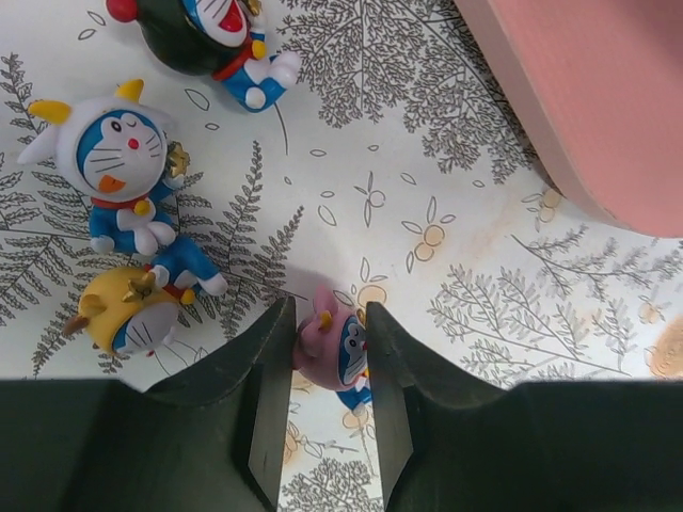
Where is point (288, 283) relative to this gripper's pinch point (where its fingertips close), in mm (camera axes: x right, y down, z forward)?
(-16, -9, 13)

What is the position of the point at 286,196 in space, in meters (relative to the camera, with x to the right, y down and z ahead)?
(-0.017, -0.023, 0.152)

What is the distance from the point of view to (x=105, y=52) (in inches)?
4.81

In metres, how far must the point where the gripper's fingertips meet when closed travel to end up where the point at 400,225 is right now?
0.05

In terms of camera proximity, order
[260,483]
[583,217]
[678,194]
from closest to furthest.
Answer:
[260,483], [678,194], [583,217]

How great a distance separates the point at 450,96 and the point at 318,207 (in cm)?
6.6

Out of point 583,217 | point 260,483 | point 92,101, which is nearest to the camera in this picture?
point 260,483

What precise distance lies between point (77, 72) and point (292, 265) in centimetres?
9.2

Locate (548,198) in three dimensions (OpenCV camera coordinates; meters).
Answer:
(0.097, -0.028, 0.188)

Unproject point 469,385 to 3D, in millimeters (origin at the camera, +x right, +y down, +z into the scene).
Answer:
(25, 23, 76)

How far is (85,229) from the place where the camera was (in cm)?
13.5

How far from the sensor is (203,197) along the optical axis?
143 millimetres

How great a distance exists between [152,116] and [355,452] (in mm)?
169

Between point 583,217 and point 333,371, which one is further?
point 583,217

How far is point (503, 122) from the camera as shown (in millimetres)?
169

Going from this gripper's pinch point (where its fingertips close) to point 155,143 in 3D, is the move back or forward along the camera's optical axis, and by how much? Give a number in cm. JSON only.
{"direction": "back", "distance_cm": 3.3}

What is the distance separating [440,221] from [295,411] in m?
0.10

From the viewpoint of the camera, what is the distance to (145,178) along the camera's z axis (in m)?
0.12

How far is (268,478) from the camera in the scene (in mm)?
87

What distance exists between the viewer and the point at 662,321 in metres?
0.24

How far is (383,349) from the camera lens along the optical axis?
0.320 ft

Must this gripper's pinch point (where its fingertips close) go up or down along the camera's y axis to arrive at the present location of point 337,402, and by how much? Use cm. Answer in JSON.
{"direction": "down", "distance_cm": 4.6}

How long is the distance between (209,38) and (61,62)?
49 millimetres

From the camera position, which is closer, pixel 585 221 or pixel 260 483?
pixel 260 483

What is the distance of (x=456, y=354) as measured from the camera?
200 mm

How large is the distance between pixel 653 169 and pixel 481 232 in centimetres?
6.8
